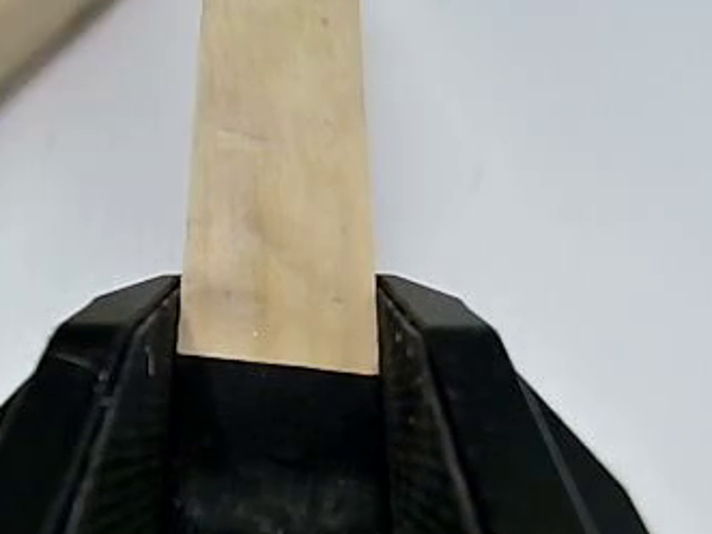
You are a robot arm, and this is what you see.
**Estimate depth: the spot at (276,54).**
about 11.2cm

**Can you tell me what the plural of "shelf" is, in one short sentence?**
The plural of "shelf" is "shelves".

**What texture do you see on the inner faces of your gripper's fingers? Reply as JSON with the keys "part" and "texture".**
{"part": "inner finger faces", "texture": "ridged"}

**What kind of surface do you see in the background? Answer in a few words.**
A plain, whitish surface

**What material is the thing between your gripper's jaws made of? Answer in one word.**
Wood

**Hey, which is nearer the camera, the point at (5,194) or the point at (302,257)?**
the point at (302,257)

**Q: distance between the point at (302,257) and the spot at (276,54)?**
about 3.9cm

